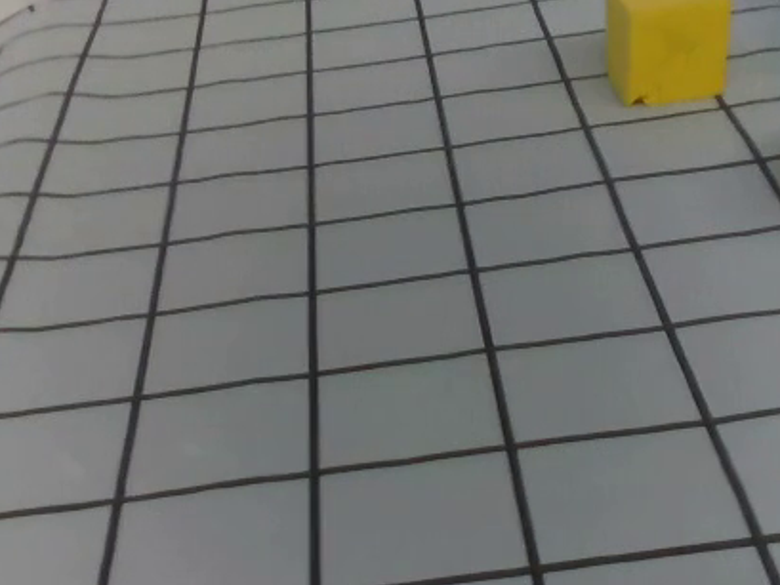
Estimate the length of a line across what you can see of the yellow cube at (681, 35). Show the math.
Real span ≈ 4.7 cm
Edge pixels: (607, 35), (729, 35)
Apparent span = 729 − 607 = 122 px
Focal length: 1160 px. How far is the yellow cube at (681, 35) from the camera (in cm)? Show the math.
Distance = focal length × real span / apparent span = 1160 × 4.7 / 122 = 44.7 cm
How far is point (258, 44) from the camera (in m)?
0.560
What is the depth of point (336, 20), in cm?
57.5
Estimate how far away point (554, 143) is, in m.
0.449
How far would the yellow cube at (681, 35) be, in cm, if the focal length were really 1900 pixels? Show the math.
Distance = focal length × real span / apparent span = 1900 × 4.7 / 122 = 73.2 cm
